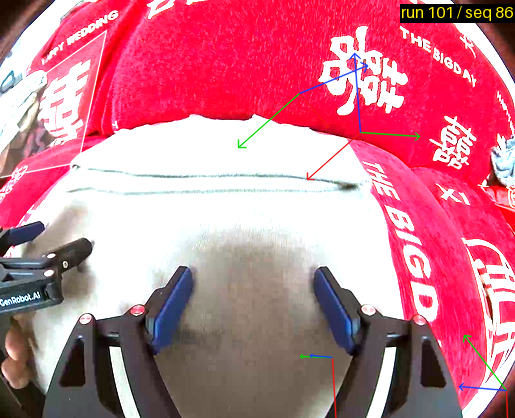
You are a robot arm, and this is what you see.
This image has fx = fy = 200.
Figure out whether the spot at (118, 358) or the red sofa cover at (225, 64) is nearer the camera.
The spot at (118, 358)
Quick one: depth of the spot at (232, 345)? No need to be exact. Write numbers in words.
Nine centimetres
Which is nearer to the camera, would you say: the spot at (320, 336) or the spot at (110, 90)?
The spot at (320, 336)
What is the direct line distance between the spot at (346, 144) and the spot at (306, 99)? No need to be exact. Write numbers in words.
Twelve centimetres
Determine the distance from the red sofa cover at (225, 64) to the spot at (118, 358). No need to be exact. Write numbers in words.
Forty-two centimetres
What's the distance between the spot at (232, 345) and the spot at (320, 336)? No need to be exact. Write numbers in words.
Five centimetres
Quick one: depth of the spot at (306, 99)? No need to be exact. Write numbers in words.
Thirty-one centimetres
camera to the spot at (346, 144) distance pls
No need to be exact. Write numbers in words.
Twenty-seven centimetres
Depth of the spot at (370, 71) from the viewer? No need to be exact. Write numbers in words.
Twenty-four centimetres
